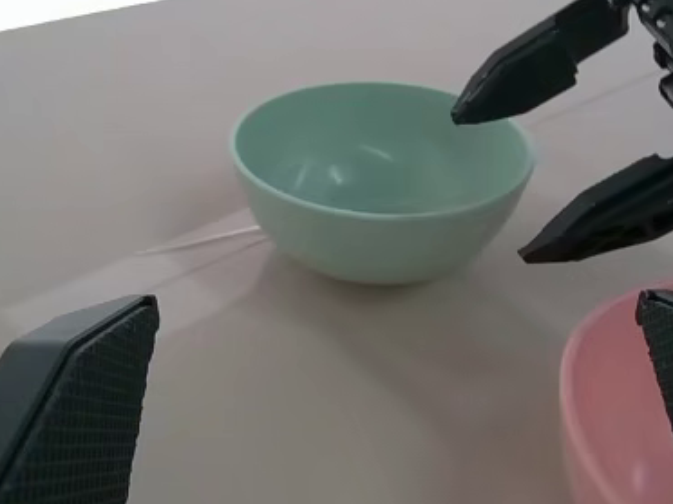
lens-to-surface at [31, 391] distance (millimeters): 69
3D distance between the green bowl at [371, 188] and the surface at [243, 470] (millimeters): 189
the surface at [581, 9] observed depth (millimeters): 269
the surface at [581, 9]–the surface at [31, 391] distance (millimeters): 257
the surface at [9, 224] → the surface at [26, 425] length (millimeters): 340
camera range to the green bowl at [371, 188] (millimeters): 389
